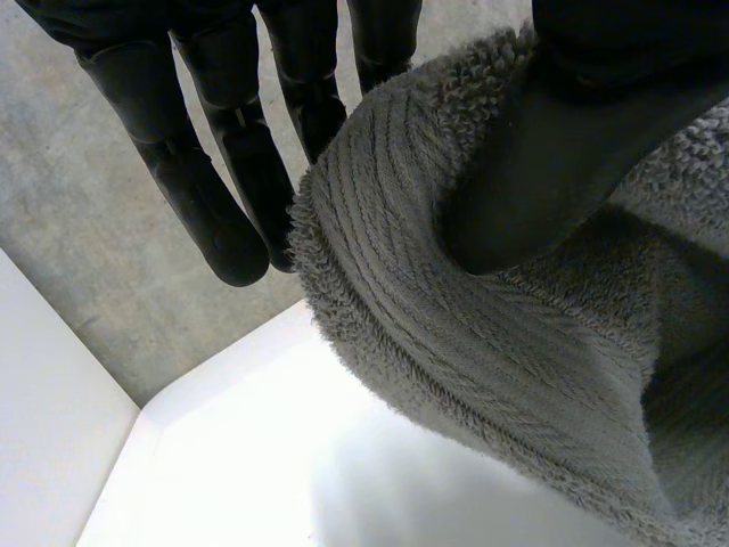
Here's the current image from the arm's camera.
**Question:** How far back from the lens is point column 31, row 465? [centimeters] Roughly is fine. Just the number.
**Answer:** 41

**Question:** How far back from the lens is point column 144, row 464? [centimeters] Roughly is fine. Just the number.
**Answer:** 46

**Question:** How far back from the lens is point column 142, row 268? [centimeters] Roughly is fine. Just the number.
**Answer:** 61

**Question:** How far back from the lens is point column 256, row 333? [centimeters] Roughly is fine. Just the number.
**Answer:** 64

